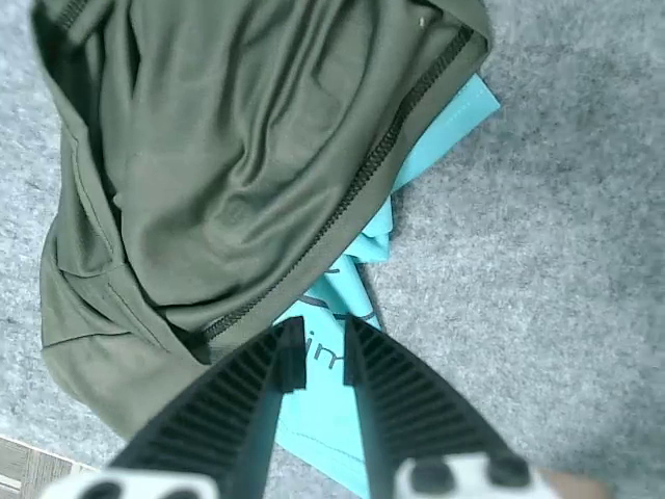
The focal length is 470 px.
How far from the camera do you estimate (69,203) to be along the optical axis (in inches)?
8.58

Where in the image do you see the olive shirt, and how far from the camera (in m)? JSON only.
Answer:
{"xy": [230, 156], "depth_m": 0.189}

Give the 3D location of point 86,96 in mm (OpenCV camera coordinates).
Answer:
(-113, -72, 218)

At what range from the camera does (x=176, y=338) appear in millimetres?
209

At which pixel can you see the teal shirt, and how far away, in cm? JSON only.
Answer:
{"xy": [327, 426], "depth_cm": 24.5}

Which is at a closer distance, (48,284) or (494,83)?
(494,83)

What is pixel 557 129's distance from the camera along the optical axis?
216mm

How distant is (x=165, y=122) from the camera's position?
0.179m

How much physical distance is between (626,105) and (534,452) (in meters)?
0.177

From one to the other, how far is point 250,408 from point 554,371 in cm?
19.6

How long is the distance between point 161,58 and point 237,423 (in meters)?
0.140

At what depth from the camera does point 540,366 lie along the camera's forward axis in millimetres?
240

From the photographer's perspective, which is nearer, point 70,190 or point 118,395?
point 70,190

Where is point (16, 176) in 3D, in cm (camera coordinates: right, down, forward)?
(-16.8, -4.0, 25.0)

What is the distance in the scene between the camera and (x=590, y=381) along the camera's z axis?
9.40 inches

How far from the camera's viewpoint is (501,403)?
245mm

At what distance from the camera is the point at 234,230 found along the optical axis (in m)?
0.201

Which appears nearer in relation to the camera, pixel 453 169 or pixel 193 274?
pixel 193 274

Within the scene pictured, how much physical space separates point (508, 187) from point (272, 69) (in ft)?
0.401
